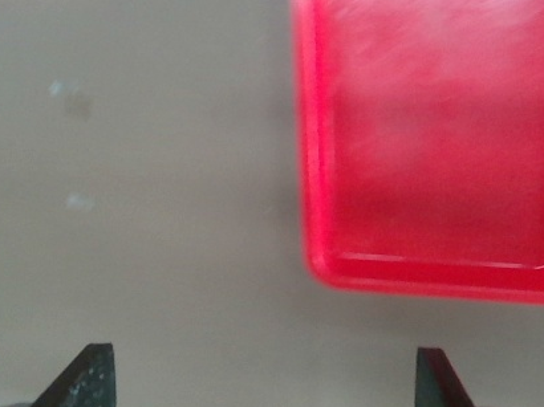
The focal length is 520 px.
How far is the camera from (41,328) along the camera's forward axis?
27.68 inches

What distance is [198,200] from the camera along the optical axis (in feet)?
1.873

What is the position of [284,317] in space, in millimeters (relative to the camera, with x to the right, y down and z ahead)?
(15, 129, 592)

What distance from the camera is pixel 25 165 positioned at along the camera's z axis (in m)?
0.619

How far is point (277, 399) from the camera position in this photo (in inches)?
25.04

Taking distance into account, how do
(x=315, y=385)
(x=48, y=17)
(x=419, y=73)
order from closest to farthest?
1. (x=419, y=73)
2. (x=48, y=17)
3. (x=315, y=385)

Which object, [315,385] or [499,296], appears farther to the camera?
[315,385]

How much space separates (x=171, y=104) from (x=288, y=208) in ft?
0.539

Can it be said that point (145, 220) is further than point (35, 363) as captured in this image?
No

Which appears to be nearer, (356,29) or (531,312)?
(356,29)

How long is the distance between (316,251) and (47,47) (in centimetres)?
36.2

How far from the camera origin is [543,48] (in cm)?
42.1

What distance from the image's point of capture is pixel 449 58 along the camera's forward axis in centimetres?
44.6

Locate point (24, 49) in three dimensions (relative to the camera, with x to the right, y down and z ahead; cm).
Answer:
(-27.0, -16.9, 56.7)

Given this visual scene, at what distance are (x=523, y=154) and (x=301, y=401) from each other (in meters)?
0.382

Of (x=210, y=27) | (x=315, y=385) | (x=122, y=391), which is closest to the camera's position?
(x=210, y=27)

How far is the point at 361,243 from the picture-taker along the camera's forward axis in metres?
0.533

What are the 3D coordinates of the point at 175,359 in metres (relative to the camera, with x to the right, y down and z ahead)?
(-0.119, 0.194, 0.658)

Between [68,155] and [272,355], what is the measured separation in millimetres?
331

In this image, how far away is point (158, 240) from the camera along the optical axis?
604 millimetres

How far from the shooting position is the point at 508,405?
55.2 centimetres

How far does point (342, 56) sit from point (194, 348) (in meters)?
0.392

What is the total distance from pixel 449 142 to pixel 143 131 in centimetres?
31.8
